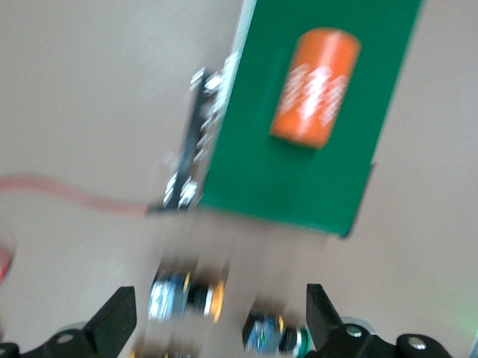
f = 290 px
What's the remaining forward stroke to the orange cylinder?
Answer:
About 7.1 centimeters
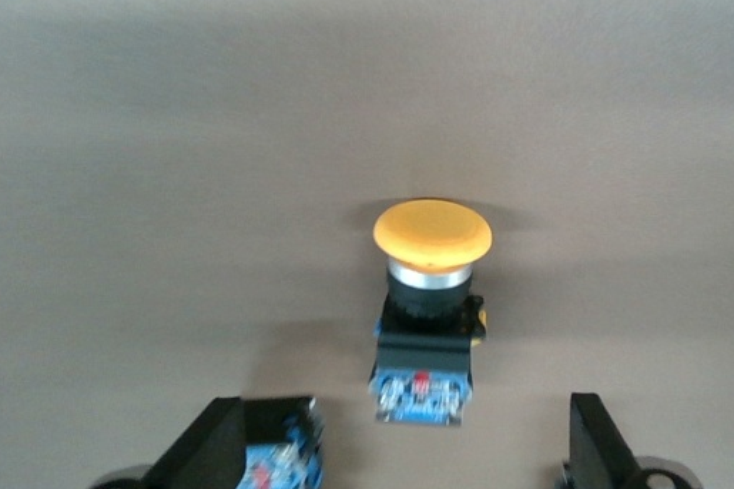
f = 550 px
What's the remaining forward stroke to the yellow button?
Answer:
About 2.0 centimeters
